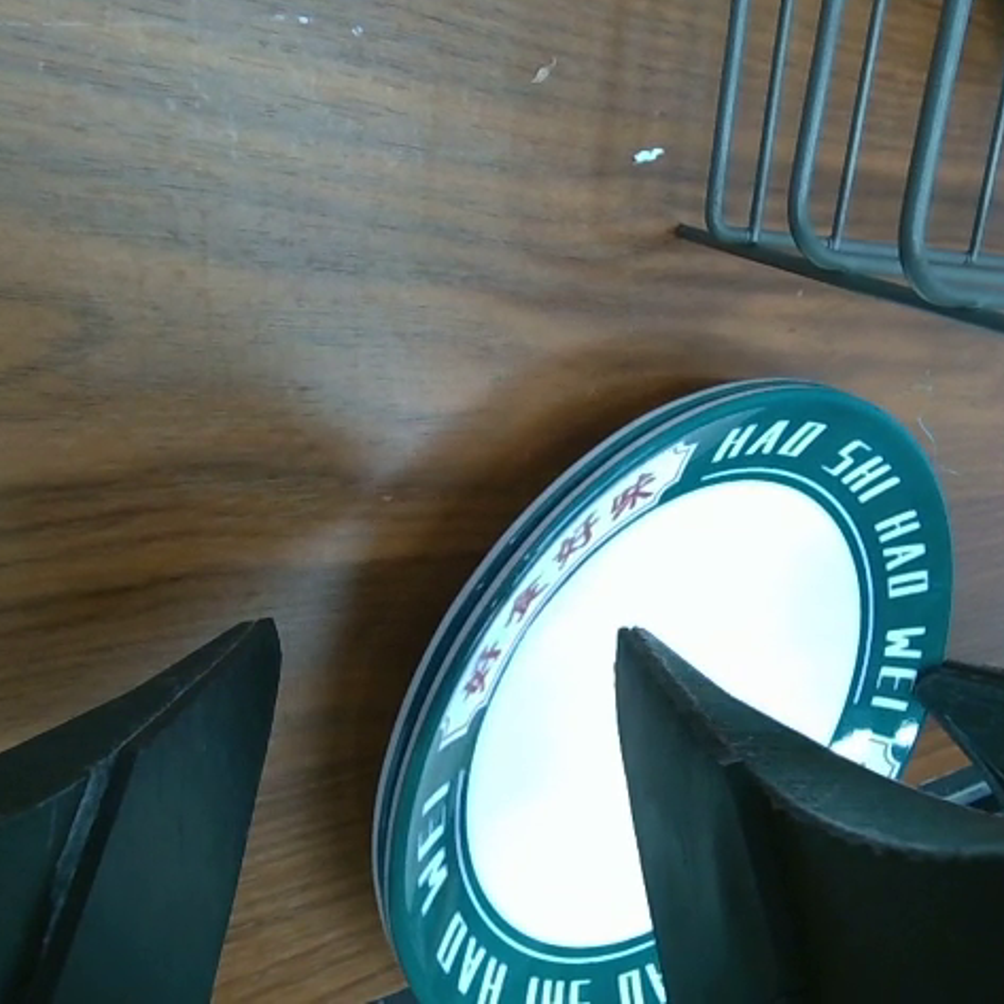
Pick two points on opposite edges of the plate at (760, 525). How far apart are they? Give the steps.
Actual size: about 18.9 cm
Edge pixels: (394, 945), (917, 446)
Apparent size = sqrt((917 - 394)^2 + (945 - 446)^2) = 723 px
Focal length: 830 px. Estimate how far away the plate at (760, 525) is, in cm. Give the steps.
Depth = focal length * actual size / apparent size = 830 * 18.9 / 723 = 21.7 cm
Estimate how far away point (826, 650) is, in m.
0.270
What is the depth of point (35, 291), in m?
0.136
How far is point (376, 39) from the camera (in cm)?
15.1
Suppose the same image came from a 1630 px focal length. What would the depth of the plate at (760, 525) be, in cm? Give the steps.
Depth = focal length * actual size / apparent size = 1630 * 18.9 / 723 = 42.6 cm
